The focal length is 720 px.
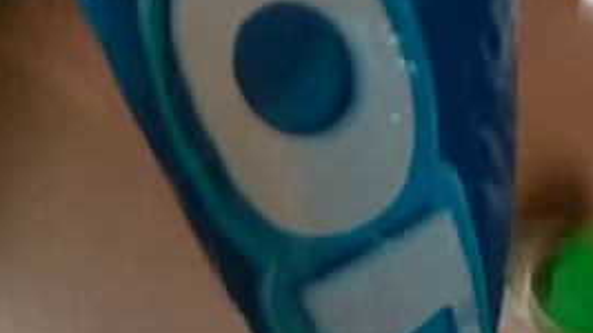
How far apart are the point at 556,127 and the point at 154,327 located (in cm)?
28.9

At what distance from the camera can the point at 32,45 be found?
417mm

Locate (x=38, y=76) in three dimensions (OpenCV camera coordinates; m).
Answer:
(-0.139, -0.050, 0.416)

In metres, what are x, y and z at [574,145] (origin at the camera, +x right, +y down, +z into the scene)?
(0.194, -0.015, 0.482)

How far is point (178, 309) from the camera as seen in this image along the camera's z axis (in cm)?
42.2

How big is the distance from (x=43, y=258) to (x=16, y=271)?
0.014m

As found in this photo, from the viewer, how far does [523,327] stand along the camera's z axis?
457mm

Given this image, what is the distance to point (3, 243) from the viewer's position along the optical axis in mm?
406

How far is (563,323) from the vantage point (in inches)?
15.29

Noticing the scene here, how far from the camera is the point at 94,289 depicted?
1.357 feet

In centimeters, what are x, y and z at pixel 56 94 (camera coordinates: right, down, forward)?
(-13.0, -4.0, 41.8)

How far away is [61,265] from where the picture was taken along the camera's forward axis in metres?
0.411

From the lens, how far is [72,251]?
0.413m

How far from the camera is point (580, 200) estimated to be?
1.575 feet
